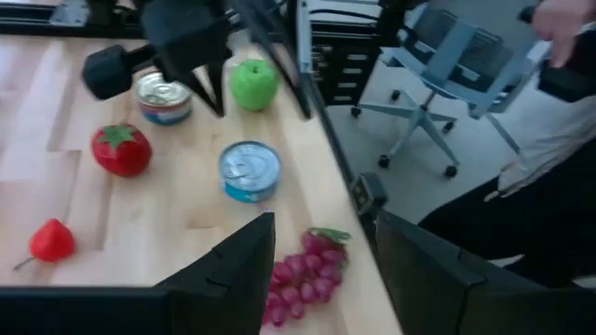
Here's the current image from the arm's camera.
- If I put my fingers on the right side of the grapes at (x=307, y=277), from the camera's view, are they between the grapes at (x=307, y=277) and the tomato at (x=122, y=150)?
= no
- Coming at the tomato at (x=122, y=150) from the side opposite the gripper: is that from the right or left in the image?
= left
- If someone said the apple is farther from the camera than the pepper at (x=53, y=241), would they be wrong or right?
= right
- Taking error as where the robot ended minus where it should be, in image x increasing rightward: if it should be at the pepper at (x=53, y=241) but ended at the apple, is the error negative or positive?
= positive
